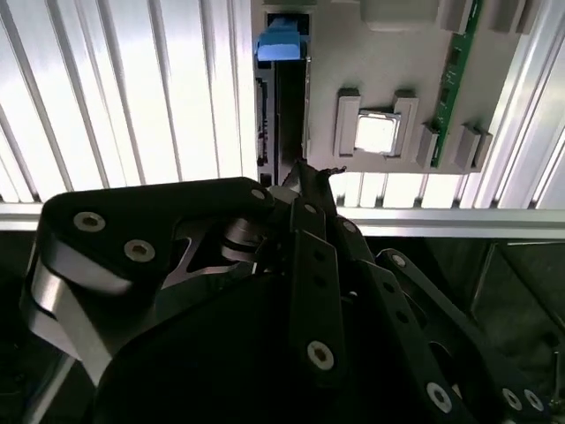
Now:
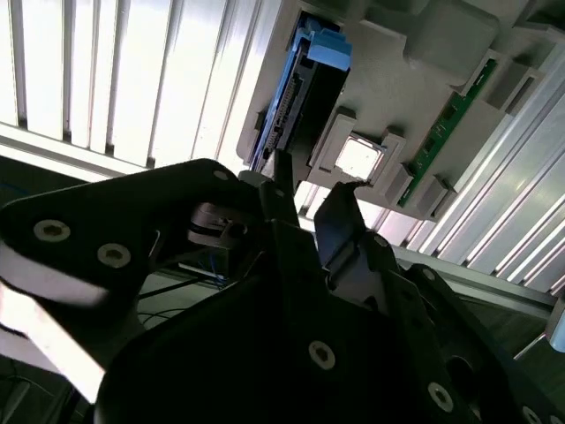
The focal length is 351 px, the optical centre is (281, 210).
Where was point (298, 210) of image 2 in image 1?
[335, 202]
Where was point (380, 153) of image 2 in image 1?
[395, 121]
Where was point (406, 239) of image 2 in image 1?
[456, 198]
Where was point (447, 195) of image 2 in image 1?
[481, 141]
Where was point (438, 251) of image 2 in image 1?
[496, 200]
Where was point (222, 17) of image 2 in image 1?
[203, 47]
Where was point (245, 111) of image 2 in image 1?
[253, 125]
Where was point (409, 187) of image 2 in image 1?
[437, 145]
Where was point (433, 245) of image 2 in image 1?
[489, 195]
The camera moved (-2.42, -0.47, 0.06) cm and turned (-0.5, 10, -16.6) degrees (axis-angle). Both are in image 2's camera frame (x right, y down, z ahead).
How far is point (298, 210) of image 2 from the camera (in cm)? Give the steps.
Match in image 1: (335, 202)
Lens distortion: small
Corrected for the turn = (335, 202) rotated by (0.5, -10, 16.6) degrees = (275, 206)
Disparity in x = 275 − 298 = -23 px
Pixels from centre = 275 − 281 = -6 px
Depth = (focal length × move right − pixels from centre × move ahead) / disparity = (351 × (-2.42) − (-6) × 0.06) / (-23) = (-849.42 − (-0.36)) / (-23) = -849.06 / (-23) = 36.9 cm
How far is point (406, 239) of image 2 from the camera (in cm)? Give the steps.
Match in image 1: (456, 198)
Lens distortion: small
Corrected for the turn = (456, 198) rotated by (0.5, -10, 16.6) degrees = (383, 235)
Disparity in x = 383 − 406 = -23 px
Pixels from centre = 383 − 281 = 102 px
Depth = (focal length × move right − pixels from centre × move ahead) / disparity = (351 × (-2.42) − 102 × 0.06) / (-23) = (-849.42 − 6.12) / (-23) = -855.54 / (-23) = 37.2 cm
